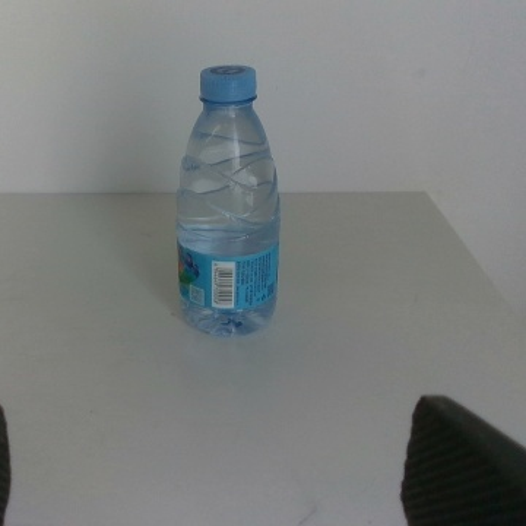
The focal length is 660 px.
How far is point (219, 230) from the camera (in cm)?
37.5
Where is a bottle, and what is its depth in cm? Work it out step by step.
Location: (228, 195)
Edge pixels: (228, 66), (228, 335)
Span in the image = 335 - 66 = 269 px
True span ≈ 15.9 cm
Depth = focal length * true span / span in the image = 660 * 15.9 / 269 = 39.0 cm
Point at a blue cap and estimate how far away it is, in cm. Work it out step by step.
Location: (228, 81)
Edge pixels: (200, 84), (254, 84)
Span in the image = 254 - 200 = 54 px
True span ≈ 2.9 cm
Depth = focal length * true span / span in the image = 660 * 2.9 / 54 = 35.4 cm
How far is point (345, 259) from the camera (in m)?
0.512
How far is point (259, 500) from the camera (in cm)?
30.5
